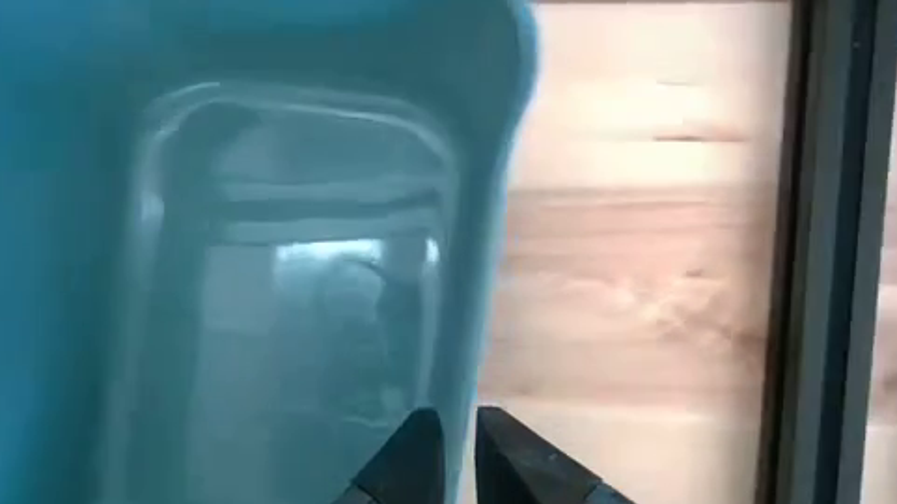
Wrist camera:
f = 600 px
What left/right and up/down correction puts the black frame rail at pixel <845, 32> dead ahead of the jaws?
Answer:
Right 12.2 centimeters, up 7.8 centimeters
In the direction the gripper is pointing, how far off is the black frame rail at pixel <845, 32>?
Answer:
About 10.1 centimeters
